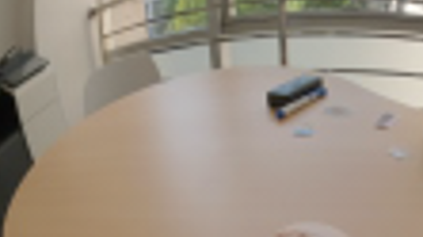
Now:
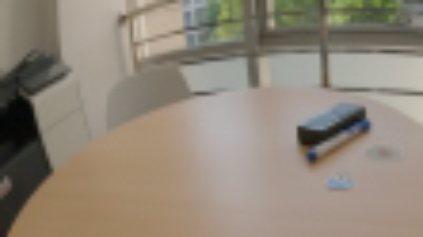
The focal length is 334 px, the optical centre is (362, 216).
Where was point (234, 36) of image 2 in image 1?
[196, 25]
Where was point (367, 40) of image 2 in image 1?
[323, 23]
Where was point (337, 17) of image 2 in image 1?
[295, 3]
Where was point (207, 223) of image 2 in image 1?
[201, 164]
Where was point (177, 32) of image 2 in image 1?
[139, 24]
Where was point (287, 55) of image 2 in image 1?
[247, 40]
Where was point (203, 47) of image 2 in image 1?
[170, 36]
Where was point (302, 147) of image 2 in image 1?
[271, 108]
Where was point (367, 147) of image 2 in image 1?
[324, 107]
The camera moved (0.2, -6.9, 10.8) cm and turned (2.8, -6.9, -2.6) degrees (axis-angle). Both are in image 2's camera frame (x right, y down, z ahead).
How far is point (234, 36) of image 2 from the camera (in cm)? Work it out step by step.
Same point in image 1: (196, 25)
Lens distortion: too large to triangulate
Depth by eye ≈ 159.3 cm
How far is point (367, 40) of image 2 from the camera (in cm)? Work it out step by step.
Same point in image 1: (323, 23)
Lens distortion: too large to triangulate
Depth by eye ≈ 149.5 cm
